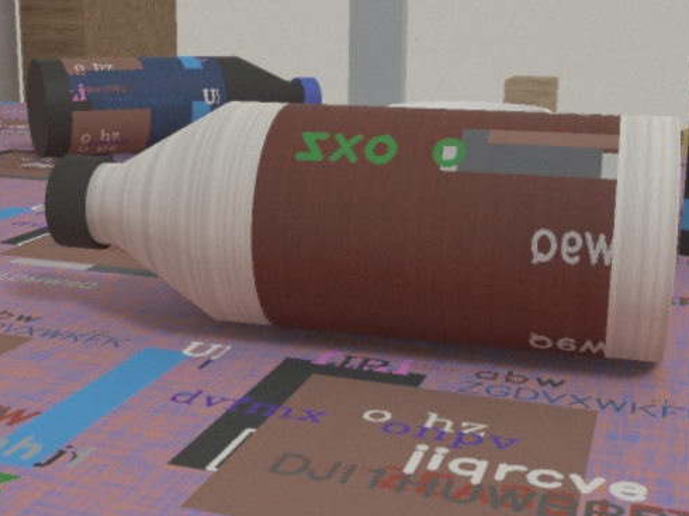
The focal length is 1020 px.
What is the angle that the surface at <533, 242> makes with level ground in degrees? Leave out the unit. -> 82
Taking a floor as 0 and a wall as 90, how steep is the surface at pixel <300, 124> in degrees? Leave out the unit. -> 28
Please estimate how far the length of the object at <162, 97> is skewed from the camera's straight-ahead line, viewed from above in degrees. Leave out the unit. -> 61
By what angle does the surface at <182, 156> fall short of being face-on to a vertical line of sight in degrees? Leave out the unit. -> 55
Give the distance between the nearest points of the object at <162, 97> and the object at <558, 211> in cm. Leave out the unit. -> 29.3
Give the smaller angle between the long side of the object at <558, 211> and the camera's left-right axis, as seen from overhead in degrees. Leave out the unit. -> 14
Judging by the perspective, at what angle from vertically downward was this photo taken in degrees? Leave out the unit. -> 76
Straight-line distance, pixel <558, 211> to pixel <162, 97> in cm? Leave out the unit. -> 43.2
